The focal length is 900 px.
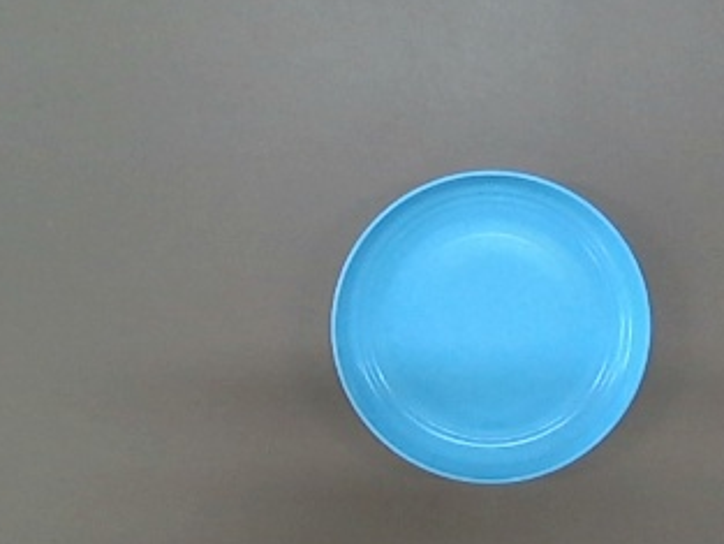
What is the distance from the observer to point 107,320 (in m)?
0.60

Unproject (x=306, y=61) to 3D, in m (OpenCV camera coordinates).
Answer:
(-0.033, -0.130, 0.569)

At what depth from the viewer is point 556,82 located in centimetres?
55.2

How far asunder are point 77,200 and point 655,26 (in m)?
0.38

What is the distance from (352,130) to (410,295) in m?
0.11

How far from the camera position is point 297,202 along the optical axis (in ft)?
1.90

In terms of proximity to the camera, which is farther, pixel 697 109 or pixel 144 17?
pixel 144 17

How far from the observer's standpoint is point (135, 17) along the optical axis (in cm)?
57.9

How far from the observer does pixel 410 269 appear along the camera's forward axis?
1.871 feet

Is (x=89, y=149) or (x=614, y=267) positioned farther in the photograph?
(x=89, y=149)

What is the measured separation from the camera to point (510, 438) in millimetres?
570

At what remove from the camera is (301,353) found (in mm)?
591

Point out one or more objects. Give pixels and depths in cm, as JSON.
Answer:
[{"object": "blue plate", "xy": [493, 327], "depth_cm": 56.8}]

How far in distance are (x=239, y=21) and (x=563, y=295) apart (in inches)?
10.38

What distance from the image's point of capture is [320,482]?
23.64 inches

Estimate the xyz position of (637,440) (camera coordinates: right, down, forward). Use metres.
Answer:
(0.181, 0.111, 0.571)

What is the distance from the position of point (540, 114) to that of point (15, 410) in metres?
0.40

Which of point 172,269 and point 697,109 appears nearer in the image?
point 697,109
